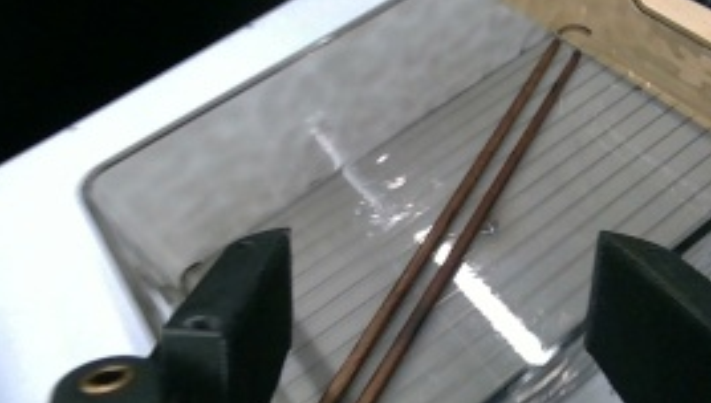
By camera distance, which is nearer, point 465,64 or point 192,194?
point 192,194

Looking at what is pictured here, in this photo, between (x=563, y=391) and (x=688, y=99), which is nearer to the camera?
(x=563, y=391)

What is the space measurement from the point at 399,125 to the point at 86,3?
26.0 cm

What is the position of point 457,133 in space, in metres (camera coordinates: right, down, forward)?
(0.052, -0.034, 0.291)

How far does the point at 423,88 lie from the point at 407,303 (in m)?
0.110

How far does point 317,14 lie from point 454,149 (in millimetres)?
145

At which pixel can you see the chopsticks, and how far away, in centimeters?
[449, 258], 25.1 centimeters

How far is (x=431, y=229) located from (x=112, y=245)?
131mm

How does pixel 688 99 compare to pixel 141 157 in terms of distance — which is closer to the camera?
pixel 141 157

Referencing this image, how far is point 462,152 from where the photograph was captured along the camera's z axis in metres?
0.283

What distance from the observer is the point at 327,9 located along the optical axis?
370 mm

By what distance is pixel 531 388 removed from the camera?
0.154 metres

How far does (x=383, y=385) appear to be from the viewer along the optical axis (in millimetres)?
223

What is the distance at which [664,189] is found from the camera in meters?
0.250

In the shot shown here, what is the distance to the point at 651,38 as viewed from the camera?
0.282m

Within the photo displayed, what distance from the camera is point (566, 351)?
149 millimetres

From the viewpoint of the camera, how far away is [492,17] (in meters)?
0.287

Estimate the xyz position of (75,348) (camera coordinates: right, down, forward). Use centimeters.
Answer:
(-12.7, 6.7, 26.5)
